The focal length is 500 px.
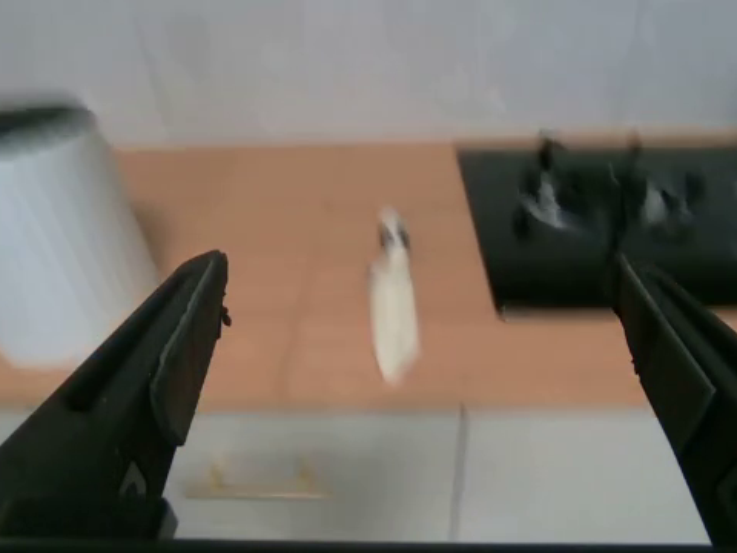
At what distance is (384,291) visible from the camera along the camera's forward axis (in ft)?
1.727

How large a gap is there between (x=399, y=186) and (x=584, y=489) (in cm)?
46.2

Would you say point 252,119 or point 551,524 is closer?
point 551,524

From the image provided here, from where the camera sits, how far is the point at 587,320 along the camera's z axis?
49.7 centimetres

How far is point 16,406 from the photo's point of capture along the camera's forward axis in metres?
0.443

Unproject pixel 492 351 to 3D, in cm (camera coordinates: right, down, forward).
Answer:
(11.5, 7.0, 46.9)

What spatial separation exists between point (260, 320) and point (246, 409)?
0.356ft

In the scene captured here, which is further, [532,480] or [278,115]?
[278,115]

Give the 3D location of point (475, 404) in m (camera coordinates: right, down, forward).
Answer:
(0.092, 0.111, 0.434)

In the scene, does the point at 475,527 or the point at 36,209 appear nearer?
the point at 36,209

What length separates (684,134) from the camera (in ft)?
2.859

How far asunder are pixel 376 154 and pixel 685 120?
0.554 meters

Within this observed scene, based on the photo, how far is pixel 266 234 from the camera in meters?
0.656

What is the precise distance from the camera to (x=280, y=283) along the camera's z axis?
1.864 ft

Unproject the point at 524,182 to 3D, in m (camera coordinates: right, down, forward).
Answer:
(0.230, -0.139, 0.740)

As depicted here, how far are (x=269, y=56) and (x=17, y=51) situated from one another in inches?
16.66

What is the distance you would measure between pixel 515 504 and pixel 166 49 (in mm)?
852

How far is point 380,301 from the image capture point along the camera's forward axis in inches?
20.37

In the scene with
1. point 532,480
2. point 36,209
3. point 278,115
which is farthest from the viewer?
point 278,115

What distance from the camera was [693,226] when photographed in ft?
2.061

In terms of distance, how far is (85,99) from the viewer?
35.17 inches

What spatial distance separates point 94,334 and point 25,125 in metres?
0.186

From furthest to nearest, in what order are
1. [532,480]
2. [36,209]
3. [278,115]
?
[278,115] → [532,480] → [36,209]
